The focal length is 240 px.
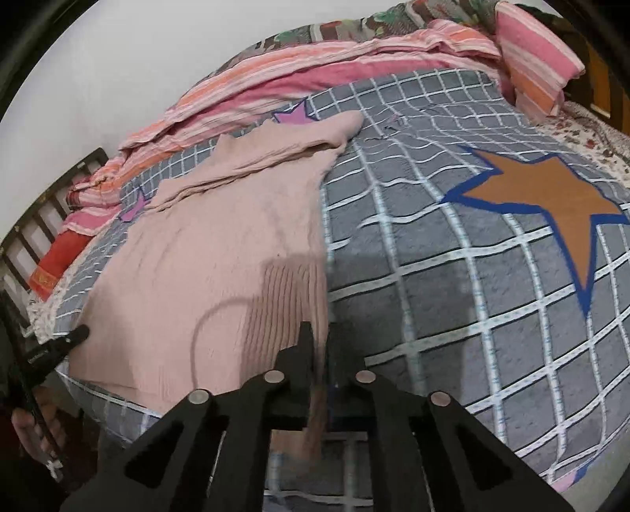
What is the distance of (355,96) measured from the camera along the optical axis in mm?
366

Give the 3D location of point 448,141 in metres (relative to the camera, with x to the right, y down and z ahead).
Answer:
(0.140, -0.138, 0.211)

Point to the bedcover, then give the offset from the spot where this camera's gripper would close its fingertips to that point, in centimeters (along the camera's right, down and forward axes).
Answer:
[433,275], offset (5.6, -3.3, -1.7)

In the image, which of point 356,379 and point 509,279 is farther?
point 509,279

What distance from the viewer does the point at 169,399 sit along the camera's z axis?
117 millimetres

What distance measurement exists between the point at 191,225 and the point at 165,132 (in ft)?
1.668

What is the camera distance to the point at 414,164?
6.93 inches

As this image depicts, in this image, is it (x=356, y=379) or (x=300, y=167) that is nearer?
(x=356, y=379)

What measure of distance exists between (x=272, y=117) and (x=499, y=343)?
51.9 cm

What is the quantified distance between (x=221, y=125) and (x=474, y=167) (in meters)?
0.531

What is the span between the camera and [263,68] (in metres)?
0.387

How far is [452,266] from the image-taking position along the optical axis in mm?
111

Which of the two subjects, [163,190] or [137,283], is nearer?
[137,283]

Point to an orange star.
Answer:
[550, 200]

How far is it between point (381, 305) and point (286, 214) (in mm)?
102

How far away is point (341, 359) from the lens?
3.43 inches

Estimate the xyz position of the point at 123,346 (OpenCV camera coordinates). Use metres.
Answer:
(-0.168, 0.067, 0.149)

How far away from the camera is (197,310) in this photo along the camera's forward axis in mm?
143

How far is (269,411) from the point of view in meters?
0.064
